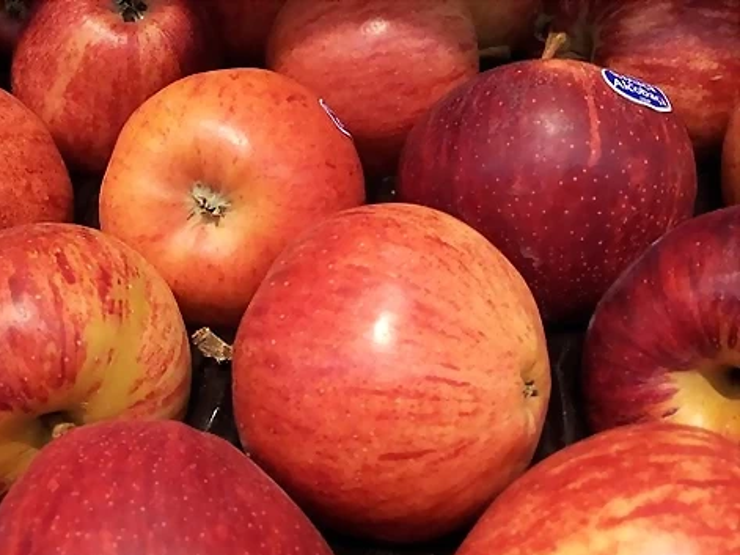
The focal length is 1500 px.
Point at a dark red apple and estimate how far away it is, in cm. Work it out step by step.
Location: (555, 173)
Edges: (410, 135), (690, 211)
Size in pixels = √((690 - 410)² + (211 - 135)²) = 290 px
True size ≈ 7.0 cm
Distance = focal length · true size / size in pixels = 1500 · 7.0 / 290 = 36.2 cm
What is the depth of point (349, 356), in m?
0.32
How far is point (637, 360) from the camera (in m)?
0.34
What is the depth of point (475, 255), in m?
0.34
